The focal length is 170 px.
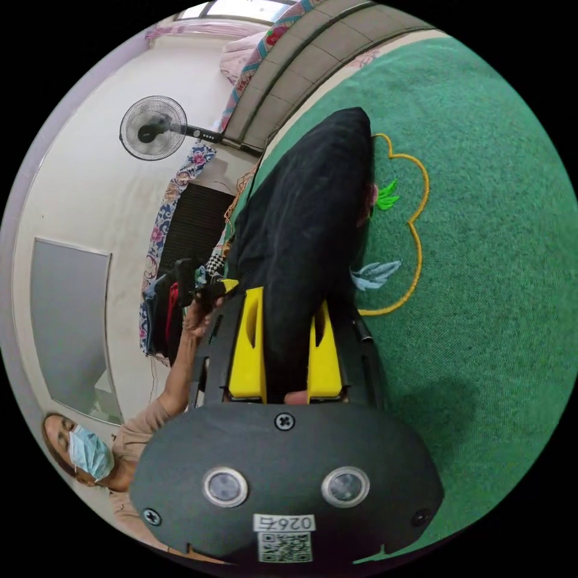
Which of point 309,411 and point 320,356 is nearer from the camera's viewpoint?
point 309,411

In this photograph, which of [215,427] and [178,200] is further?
[178,200]

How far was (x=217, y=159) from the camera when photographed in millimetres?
1145

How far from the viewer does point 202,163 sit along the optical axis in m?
1.02

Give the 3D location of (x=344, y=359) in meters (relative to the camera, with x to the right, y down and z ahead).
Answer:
(0.024, 0.030, 0.070)

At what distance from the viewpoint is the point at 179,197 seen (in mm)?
989

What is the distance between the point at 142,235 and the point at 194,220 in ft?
1.46

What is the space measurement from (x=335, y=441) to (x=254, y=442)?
2.4cm

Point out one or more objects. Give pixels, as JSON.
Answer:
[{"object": "green blanket", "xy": [481, 271]}, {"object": "jacket", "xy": [307, 210]}, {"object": "fan", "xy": [152, 127]}]

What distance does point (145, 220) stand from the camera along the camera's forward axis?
0.95 m

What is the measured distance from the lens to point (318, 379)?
0.06m

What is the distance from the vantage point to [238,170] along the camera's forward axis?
1273 millimetres

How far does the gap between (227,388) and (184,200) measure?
4.671 feet

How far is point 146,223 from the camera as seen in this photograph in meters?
0.96

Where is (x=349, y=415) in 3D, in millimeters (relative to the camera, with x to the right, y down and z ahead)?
(19, 40, 45)

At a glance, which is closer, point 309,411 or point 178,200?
point 309,411

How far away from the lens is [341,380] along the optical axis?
6.3 cm

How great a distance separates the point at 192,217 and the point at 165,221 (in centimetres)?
21.1
